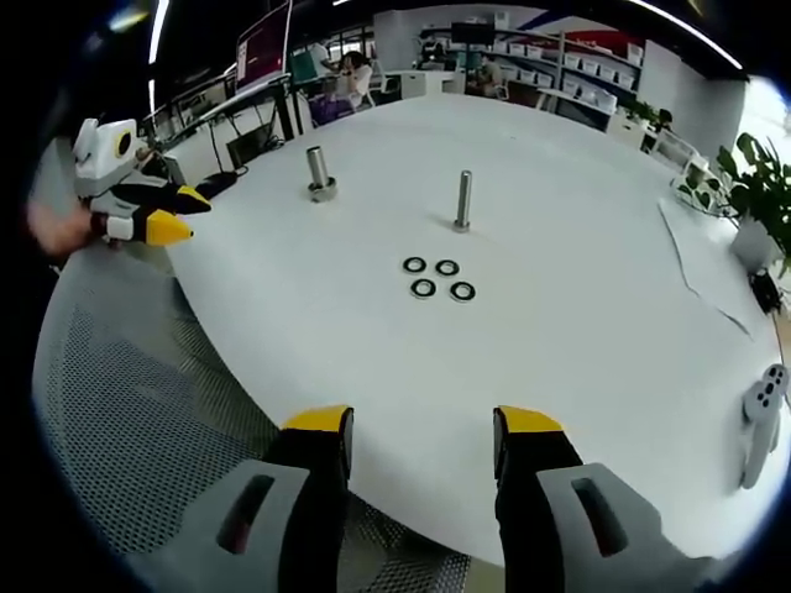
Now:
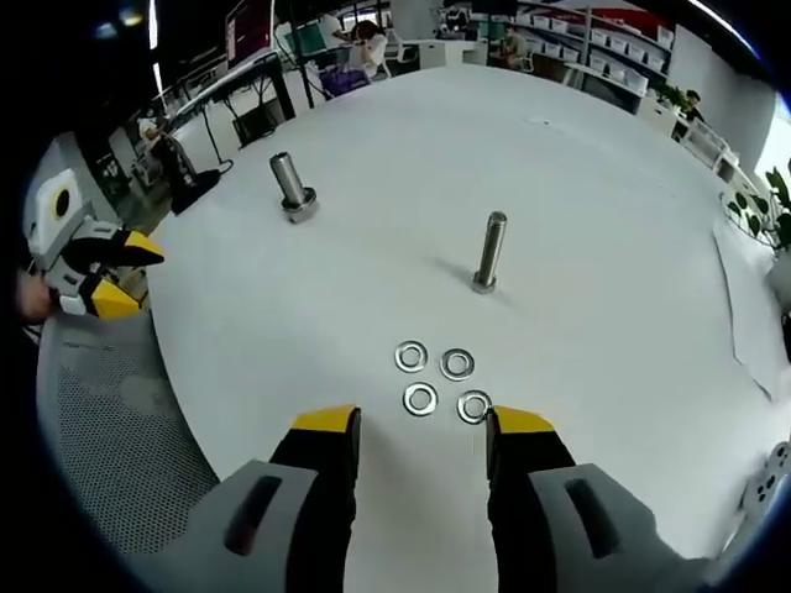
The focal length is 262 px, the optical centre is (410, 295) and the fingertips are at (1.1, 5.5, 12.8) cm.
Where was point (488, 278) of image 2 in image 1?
[464, 221]
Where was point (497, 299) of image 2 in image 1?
[473, 236]
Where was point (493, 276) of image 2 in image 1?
[467, 220]
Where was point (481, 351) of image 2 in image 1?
[464, 261]
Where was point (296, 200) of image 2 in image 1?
[321, 183]
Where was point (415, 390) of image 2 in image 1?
[418, 284]
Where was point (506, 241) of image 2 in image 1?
[475, 192]
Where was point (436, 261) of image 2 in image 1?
[428, 216]
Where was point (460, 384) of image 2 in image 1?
[450, 279]
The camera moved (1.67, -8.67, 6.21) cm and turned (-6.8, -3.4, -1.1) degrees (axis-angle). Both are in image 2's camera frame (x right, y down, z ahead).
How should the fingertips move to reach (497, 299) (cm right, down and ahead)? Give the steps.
Same point in image 1: (473, 236)
Lens distortion: small
Corrected for the turn = (473, 236) rotated by (6.8, 3.4, 1.1) degrees = (494, 202)
Shift in y = 202 − 299 = -97 px
Pixels from centre = 202 − 295 = -93 px
Depth = (focal length × move down − pixels from centre × move ahead) / shift = (262 × (-8.67) − (-93) × 6.21) / (-97) = (-2271.54 − (-577.53)) / (-97) = -1694.01 / (-97) = 17.5 cm
Right of the camera ≈ 6.0 cm
Down from the camera ≈ 0.3 cm
From the fingertips = (right, down, depth) − fingertips = (6.0, 0.3, 17.5) − (1.1, 5.5, 12.8) = (4.9, -5.2, 4.7) cm
Between the fingers? no
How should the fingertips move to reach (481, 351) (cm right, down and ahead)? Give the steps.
Same point in image 1: (464, 261)
Lens distortion: small
Corrected for the turn = (464, 261) rotated by (6.8, 3.4, 1.1) degrees = (483, 229)
Shift in y = 229 − 351 = -122 px
Pixels from centre = 229 − 295 = -66 px
Depth = (focal length × move down − pixels from centre × move ahead) / shift = (262 × (-8.67) − (-66) × 6.21) / (-122) = (-2271.54 − (-409.86)) / (-122) = -1861.68 / (-122) = 15.3 cm
Right of the camera ≈ 4.3 cm
Down from the camera ≈ 3.4 cm
From the fingertips = (right, down, depth) − fingertips = (4.3, 3.4, 15.3) − (1.1, 5.5, 12.8) = (3.2, -2.1, 2.5) cm
Between the fingers? no
